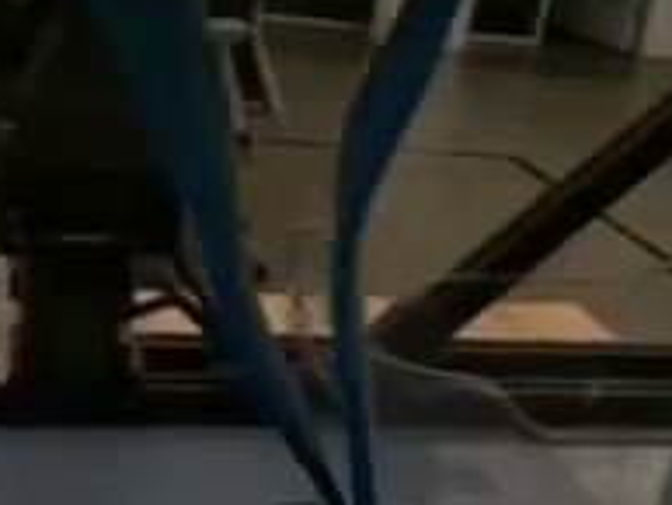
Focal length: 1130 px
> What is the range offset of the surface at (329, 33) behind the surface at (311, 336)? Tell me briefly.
I'd say 492.6 cm.
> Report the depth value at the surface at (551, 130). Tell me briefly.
It's roughly 477.0 cm from the lens.
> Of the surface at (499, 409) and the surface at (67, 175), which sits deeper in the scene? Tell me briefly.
That would be the surface at (499, 409).
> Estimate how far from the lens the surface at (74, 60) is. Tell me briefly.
48.2 cm, roughly.
